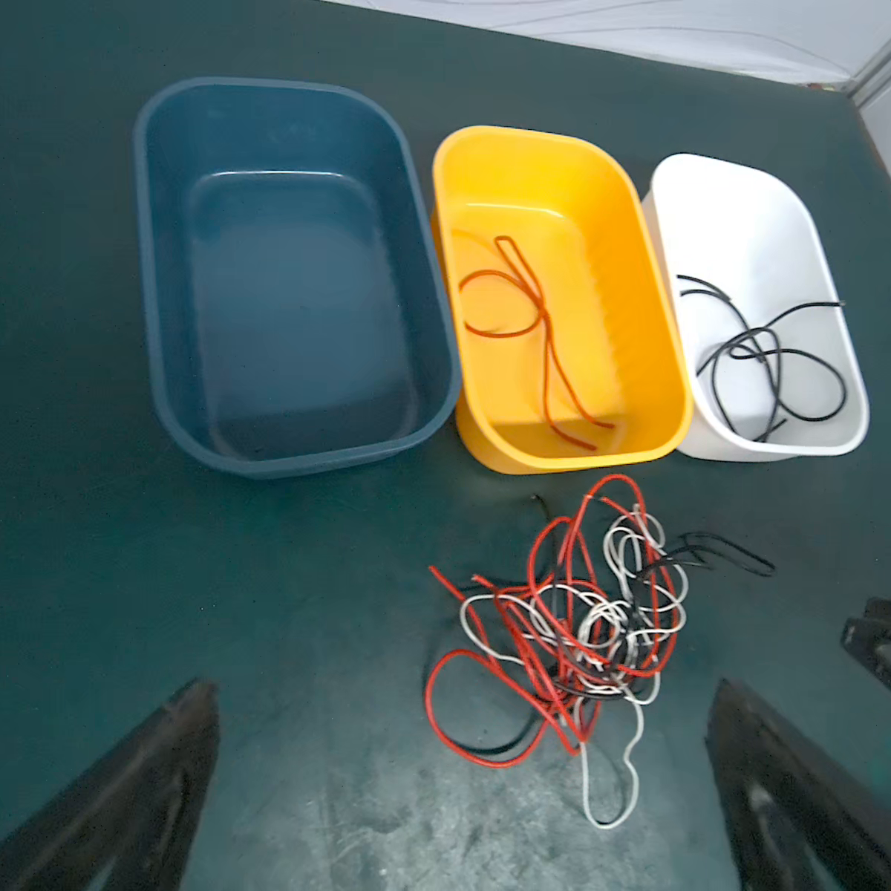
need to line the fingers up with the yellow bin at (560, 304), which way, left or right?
Right.
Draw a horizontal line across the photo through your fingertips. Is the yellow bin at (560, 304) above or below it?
Above.
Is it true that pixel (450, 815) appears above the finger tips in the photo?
No.
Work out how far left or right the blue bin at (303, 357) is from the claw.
Left: 4.3 inches.
